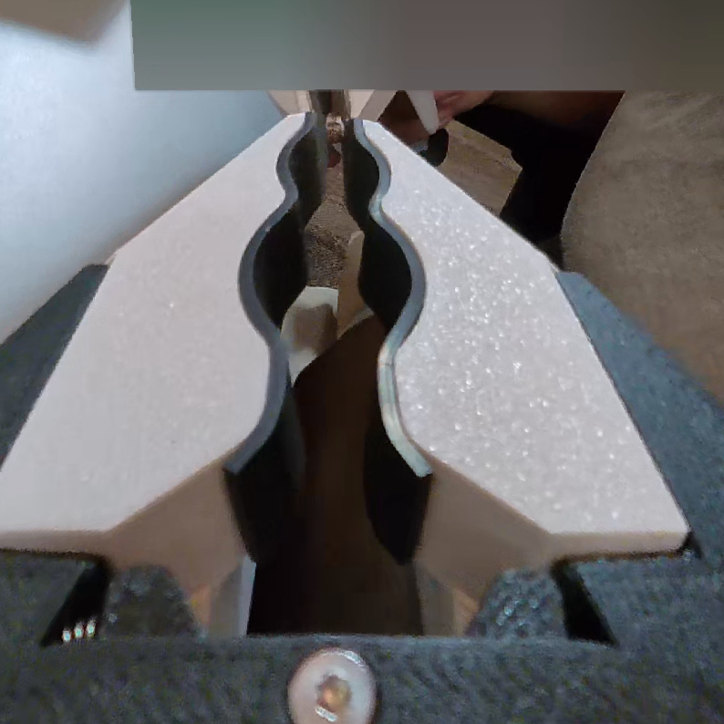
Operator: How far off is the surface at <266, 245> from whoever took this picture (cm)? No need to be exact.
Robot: Depth: 10 centimetres.
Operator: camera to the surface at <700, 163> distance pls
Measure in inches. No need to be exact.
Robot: The camera is 8 inches from the surface at <700, 163>.
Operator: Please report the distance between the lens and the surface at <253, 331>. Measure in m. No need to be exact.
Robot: 0.09 metres, roughly.
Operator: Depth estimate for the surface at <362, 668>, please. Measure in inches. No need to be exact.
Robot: Approximately 2 inches.
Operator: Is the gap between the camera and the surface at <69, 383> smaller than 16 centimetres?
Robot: yep
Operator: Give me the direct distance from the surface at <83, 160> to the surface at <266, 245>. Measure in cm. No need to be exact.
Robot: Somewhere around 17 centimetres.
